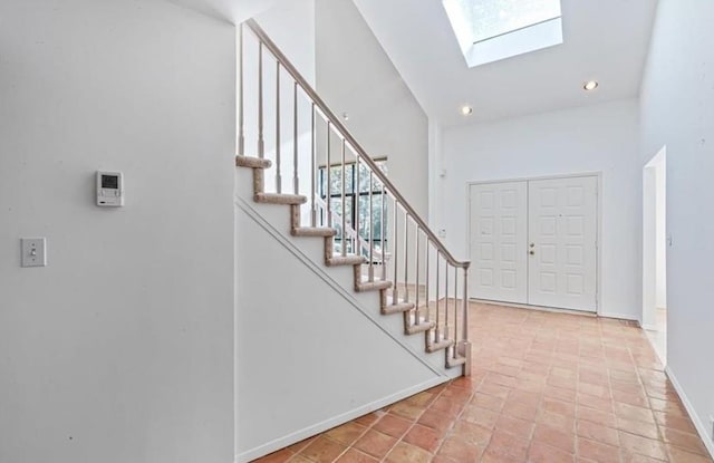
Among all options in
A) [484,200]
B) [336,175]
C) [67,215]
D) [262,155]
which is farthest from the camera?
[336,175]

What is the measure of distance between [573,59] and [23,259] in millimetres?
5571

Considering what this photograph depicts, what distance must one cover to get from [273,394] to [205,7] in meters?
2.02

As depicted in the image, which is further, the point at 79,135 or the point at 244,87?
the point at 244,87

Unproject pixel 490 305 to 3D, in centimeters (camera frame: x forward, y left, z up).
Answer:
(588, -213, -118)

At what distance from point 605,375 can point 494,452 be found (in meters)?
1.72

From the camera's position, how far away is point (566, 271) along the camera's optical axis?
5.36 metres

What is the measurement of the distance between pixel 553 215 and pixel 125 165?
17.9ft

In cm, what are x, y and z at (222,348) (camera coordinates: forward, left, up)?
(188, 69, -60)

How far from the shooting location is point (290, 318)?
6.92 ft

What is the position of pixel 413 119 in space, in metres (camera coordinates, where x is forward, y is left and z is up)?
(6.78, -1.04, 2.06)

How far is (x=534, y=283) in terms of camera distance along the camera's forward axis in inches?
220

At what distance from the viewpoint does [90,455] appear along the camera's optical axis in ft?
5.05

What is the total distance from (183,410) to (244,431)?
1.23ft

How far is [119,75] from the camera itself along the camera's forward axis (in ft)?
5.19

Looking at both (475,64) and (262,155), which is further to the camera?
(475,64)

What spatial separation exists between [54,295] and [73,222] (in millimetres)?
295

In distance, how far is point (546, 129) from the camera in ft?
17.8

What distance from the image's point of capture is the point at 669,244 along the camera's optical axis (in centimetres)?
321

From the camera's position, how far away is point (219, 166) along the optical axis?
73.2 inches

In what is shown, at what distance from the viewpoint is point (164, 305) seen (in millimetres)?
1716

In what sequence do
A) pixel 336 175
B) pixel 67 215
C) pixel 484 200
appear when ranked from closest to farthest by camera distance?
pixel 67 215 → pixel 484 200 → pixel 336 175
